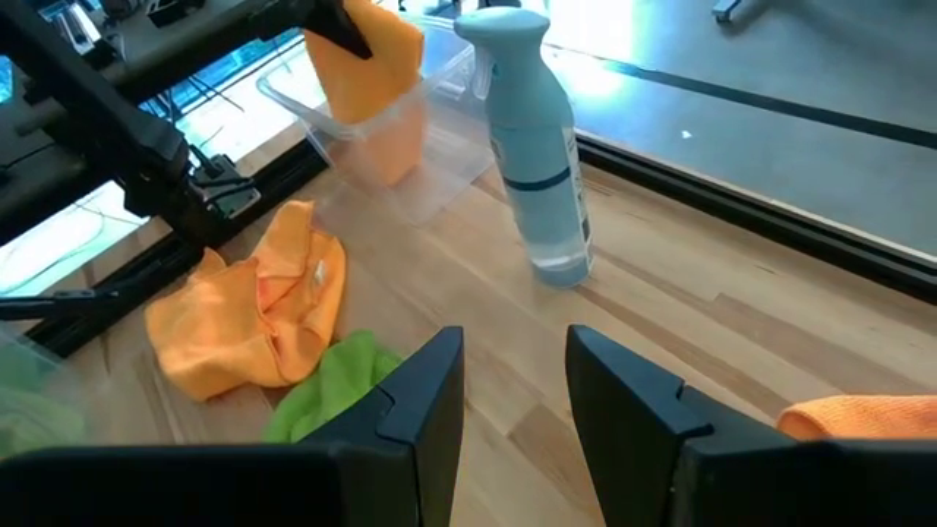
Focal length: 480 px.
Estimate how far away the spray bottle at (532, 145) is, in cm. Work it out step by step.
True size ≈ 5.4 cm
Opposite edges: (495, 157), (572, 133)
Size in pixels = √((572 − 495)² + (157 − 133)²) = 81 px
Depth = focal length × true size / size in pixels = 480 × 5.4 / 81 = 32.0 cm
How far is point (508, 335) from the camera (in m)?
0.419
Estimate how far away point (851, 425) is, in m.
0.282
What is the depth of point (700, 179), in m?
0.457
